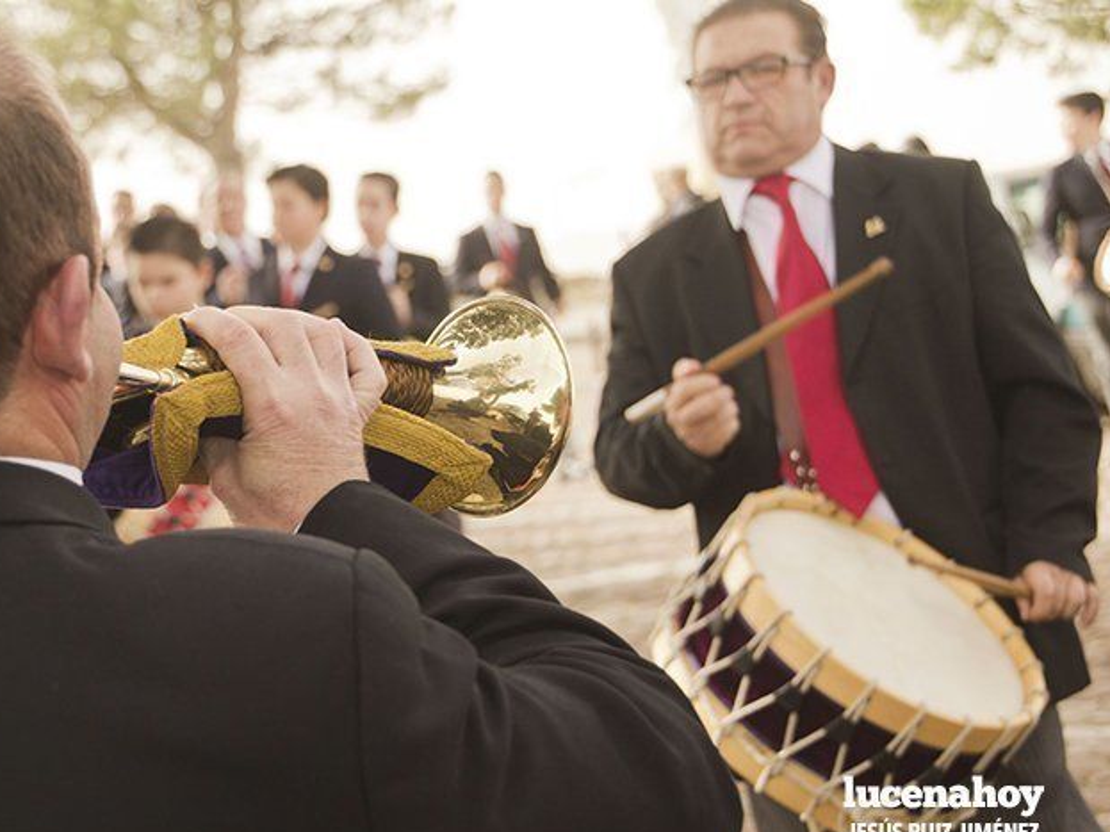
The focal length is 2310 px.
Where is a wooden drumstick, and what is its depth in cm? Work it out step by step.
Pixel: (770, 335)
Endpoints: (624, 417), (891, 261)
Size in pixels = sqrt((891 - 624)^2 + (417 - 261)^2) = 309 px
Actual size ≈ 33.7 cm
Distance from the camera = focal length * actual size / size in pixels = 2310 * 33.7 / 309 = 251.9 cm
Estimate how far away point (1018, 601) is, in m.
2.463
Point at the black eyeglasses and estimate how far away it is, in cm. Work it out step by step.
Pixel: (745, 73)
Endpoints: (686, 86), (813, 61)
Size in pixels = sqrt((813 - 686)^2 + (86 - 61)^2) = 129 px
Actual size ≈ 14.5 cm
Distance from the camera = focal length * actual size / size in pixels = 2310 * 14.5 / 129 = 259.7 cm
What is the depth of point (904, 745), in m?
2.285
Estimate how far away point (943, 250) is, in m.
2.508
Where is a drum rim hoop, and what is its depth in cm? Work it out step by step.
Pixel: (847, 676)
Endpoints: (726, 530), (1025, 729)
Size in pixels = sqrt((1025 - 726)^2 + (729 - 530)^2) = 359 px
Actual size ≈ 36.3 cm
Distance from the camera = focal length * actual size / size in pixels = 2310 * 36.3 / 359 = 233.6 cm
